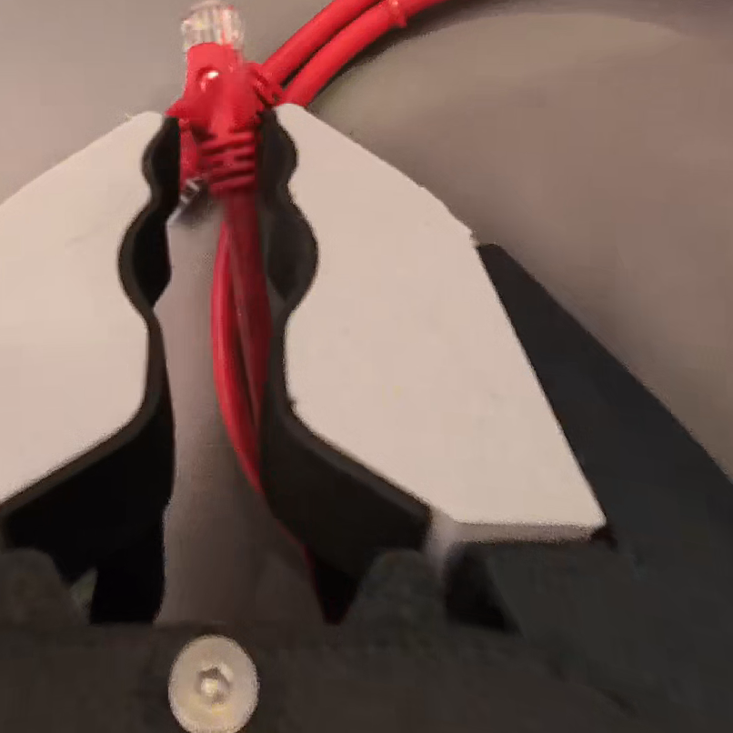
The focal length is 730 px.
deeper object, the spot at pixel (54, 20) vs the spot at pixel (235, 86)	the spot at pixel (54, 20)
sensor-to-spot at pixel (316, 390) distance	78 millimeters
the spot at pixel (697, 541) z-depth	74 millimeters
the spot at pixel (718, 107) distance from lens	148 millimeters
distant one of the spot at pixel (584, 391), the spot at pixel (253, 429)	the spot at pixel (253, 429)
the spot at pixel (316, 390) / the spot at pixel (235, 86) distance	75 millimeters
